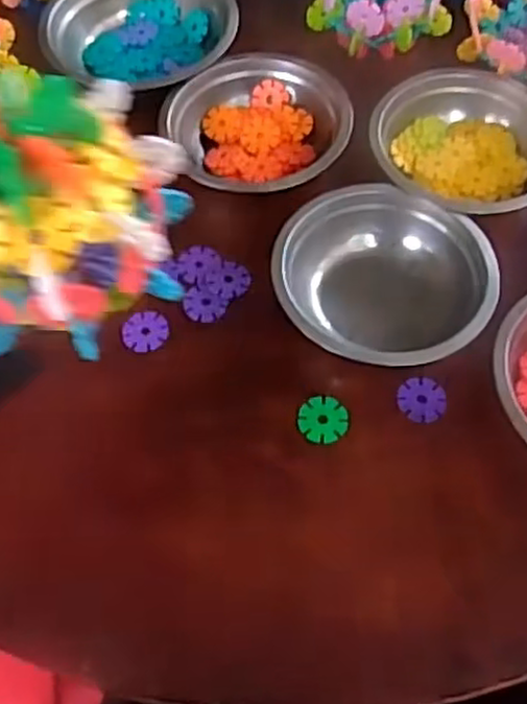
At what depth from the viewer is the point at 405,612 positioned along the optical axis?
16.95 inches

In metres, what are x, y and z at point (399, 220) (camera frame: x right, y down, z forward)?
(0.091, -0.088, 0.501)

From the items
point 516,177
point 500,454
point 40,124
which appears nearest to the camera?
point 40,124

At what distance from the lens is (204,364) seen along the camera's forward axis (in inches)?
20.22

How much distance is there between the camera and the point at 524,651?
41.7 centimetres

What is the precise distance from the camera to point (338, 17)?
610 mm

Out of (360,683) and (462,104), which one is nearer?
(360,683)

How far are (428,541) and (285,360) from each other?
0.148 metres

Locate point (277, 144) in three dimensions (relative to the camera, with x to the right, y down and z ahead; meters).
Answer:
(0.011, -0.164, 0.586)

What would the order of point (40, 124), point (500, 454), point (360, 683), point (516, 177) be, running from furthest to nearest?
point (516, 177), point (500, 454), point (360, 683), point (40, 124)

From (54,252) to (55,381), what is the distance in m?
0.216

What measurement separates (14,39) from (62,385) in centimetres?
32.4

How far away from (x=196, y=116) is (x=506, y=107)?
0.240m

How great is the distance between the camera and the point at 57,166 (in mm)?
289

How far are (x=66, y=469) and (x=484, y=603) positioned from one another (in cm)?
26.1

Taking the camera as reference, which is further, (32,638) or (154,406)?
(154,406)

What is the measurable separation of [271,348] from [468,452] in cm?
14.5

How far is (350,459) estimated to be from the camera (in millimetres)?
477

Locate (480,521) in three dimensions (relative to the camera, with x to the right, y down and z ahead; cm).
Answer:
(13.1, 10.2, 46.3)

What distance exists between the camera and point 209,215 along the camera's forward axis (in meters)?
0.590

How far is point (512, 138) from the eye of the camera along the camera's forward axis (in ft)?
1.891

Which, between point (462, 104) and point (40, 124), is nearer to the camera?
point (40, 124)

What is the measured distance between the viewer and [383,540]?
17.66 inches
